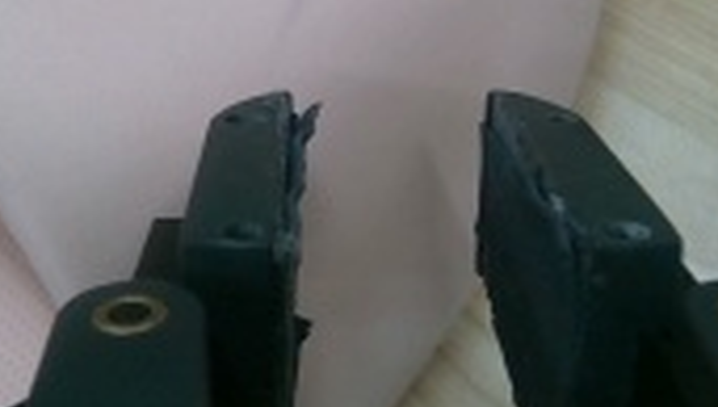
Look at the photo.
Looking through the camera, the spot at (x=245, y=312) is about 74 millimetres away.
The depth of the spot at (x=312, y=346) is 112 millimetres.
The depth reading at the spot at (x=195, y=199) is 79 millimetres.
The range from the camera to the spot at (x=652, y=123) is 161 millimetres.
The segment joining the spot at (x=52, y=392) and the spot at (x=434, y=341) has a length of 95 millimetres.
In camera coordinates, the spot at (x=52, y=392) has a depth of 62 millimetres.
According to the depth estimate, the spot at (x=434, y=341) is 150 millimetres from the camera.
